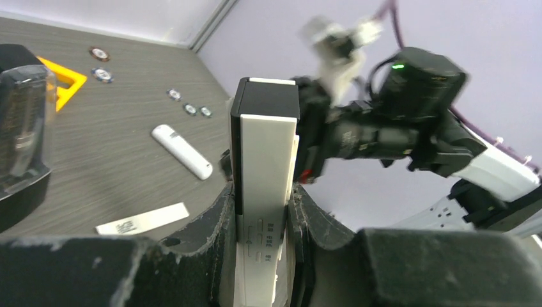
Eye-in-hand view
Looking through the camera, the surface at (50, 49) is about 49.8 cm away.
The surface at (289, 38) and the surface at (457, 219) are 63.9 cm apart.
The picture puts the surface at (289, 38) at a depth of 82.9 cm.
Looking through the camera, the surface at (369, 184) is about 84.1 cm away.
Between the surface at (457, 219) and the surface at (277, 16), the object deeper in the scene is the surface at (277, 16).
In this image, the depth of the surface at (306, 87) is roughly 27.0 cm.
As far as I can tell, the surface at (303, 227) is 8.7 cm from the camera.
